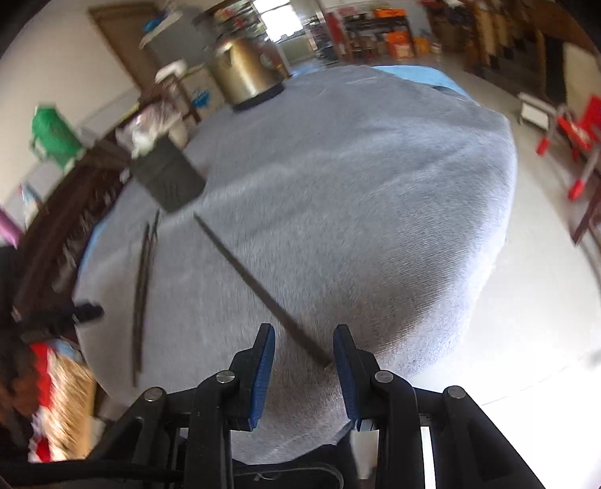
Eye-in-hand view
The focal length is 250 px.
the camera and the brass-coloured kettle located at (243, 73) less than 40 centimetres apart? Answer yes or no.
=> no
Out of the surface at (118, 219) and the single chopstick located at (257, 284), which one is the farther away?
=> the surface at (118, 219)
Range to the surface at (458, 391)? No need to be exact. Don't use digits.
=> six centimetres
Which is nearest the camera out of the surface at (113, 251) and the surface at (384, 251)?
=> the surface at (384, 251)
